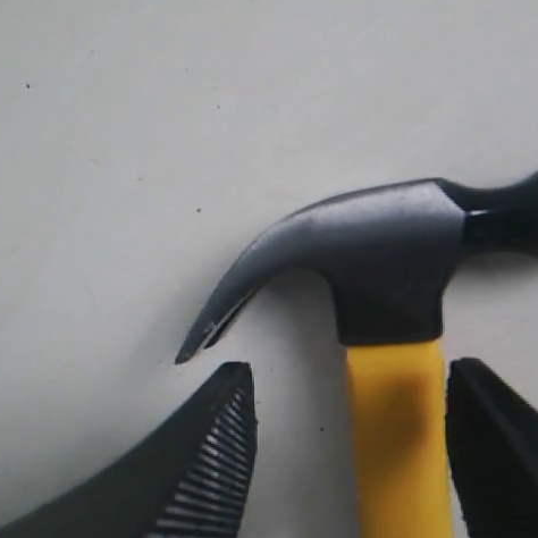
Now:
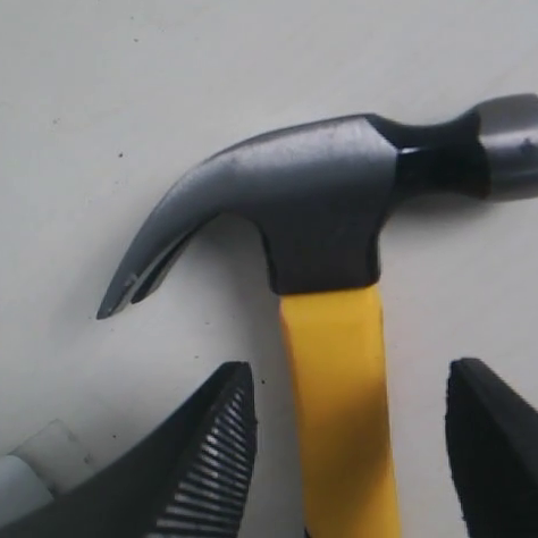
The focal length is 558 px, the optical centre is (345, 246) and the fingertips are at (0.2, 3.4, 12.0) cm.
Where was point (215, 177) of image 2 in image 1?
[292, 233]
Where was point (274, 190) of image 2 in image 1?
[346, 246]
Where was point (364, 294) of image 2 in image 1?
[428, 347]
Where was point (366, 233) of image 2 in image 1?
[432, 288]
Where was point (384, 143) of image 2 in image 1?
[452, 205]
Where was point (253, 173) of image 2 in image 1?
[327, 230]
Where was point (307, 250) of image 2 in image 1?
[375, 303]
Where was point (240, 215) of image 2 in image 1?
[310, 268]
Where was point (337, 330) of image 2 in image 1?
[401, 382]
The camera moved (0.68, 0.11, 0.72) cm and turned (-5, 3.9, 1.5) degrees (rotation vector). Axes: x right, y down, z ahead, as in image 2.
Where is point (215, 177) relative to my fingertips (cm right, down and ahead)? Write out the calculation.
In image 1: (292, 233)
Lens distortion: small
With the camera's turn undone = (292, 233) rotated by (5, -3.9, -1.5) degrees = (252, 186)
Shift in x = 252 - 215 = 37 px
Pixels from centre = 252 - 345 = -93 px
Depth = (focal length * move right - pixels from centre * move ahead) / shift = (558 * 0.68 - (-93) * 0.72) / 37 = (379.44 - (-66.96)) / 37 = 446.4 / 37 = 12.1 cm
Right of the camera = (x - centre x) * depth / focal length = (215 - 345) * 12.1 / 558 = -2.8 cm
Down from the camera = (y - centre y) * depth / focal length = (177 - 246) * 12.1 / 558 = -1.5 cm
From the fingertips = (right, down, depth) - fingertips = (-2.8, -1.5, 12.1) - (0.2, 3.4, 12.0) = (-3.0, -4.9, 0.1) cm
Between the fingers? no
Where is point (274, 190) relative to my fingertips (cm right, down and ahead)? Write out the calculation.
In image 1: (346, 246)
Lens distortion: small
With the camera's turn undone = (346, 246) rotated by (5, -3.9, -1.5) degrees = (307, 198)
Shift in x = 307 - 274 = 33 px
Pixels from centre = 307 - 345 = -38 px
Depth = (focal length * move right - pixels from centre * move ahead) / shift = (558 * 0.68 - (-38) * 0.72) / 33 = (379.44 - (-27.36)) / 33 = 406.8 / 33 = 12.3 cm
Right of the camera = (x - centre x) * depth / focal length = (274 - 345) * 12.3 / 558 = -1.6 cm
Down from the camera = (y - centre y) * depth / focal length = (190 - 246) * 12.3 / 558 = -1.2 cm
From the fingertips = (right, down, depth) - fingertips = (-1.6, -1.2, 12.3) - (0.2, 3.4, 12.0) = (-1.8, -4.6, 0.3) cm
Between the fingers? no
